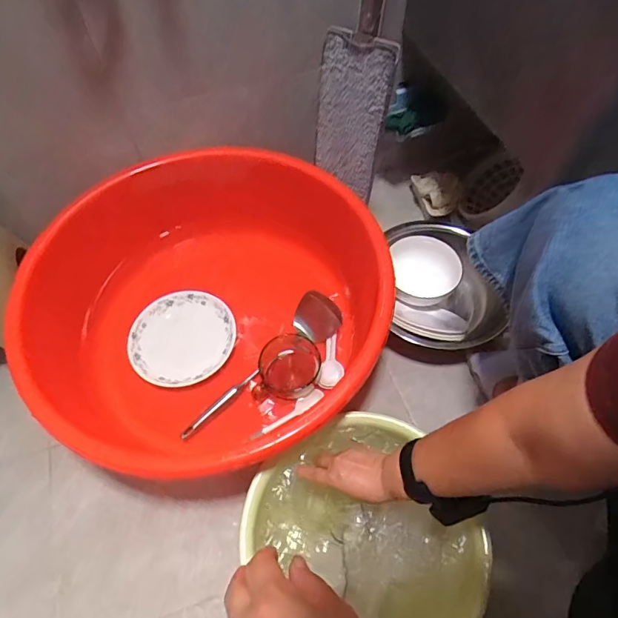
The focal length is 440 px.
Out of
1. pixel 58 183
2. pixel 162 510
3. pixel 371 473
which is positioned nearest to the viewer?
pixel 371 473

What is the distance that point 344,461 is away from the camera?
22.77 inches

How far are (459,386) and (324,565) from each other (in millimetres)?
389

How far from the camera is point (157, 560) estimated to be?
67.5 cm

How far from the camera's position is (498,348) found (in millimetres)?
806

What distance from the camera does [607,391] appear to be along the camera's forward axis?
288 millimetres

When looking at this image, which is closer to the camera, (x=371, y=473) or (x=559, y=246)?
(x=559, y=246)

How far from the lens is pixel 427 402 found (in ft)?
2.608

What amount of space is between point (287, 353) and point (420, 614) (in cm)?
43.9

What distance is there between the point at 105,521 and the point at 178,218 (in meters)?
0.570

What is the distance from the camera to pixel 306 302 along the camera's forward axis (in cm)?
85.5

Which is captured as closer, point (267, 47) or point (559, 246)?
point (559, 246)

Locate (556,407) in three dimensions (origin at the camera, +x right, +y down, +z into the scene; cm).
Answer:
(18.8, 7.5, 33.5)

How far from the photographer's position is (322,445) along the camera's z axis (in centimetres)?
66.4

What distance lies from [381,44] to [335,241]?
334 mm

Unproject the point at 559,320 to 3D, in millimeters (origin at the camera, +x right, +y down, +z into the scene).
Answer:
(263, 12, 463)

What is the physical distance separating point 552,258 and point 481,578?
15.78 inches

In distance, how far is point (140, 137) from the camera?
2.736ft

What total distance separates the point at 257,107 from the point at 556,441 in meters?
0.818

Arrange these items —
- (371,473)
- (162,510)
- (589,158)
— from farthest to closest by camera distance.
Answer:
1. (162,510)
2. (589,158)
3. (371,473)

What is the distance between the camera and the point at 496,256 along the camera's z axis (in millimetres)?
561

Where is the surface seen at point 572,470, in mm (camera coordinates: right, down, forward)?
(205, 125, 343)
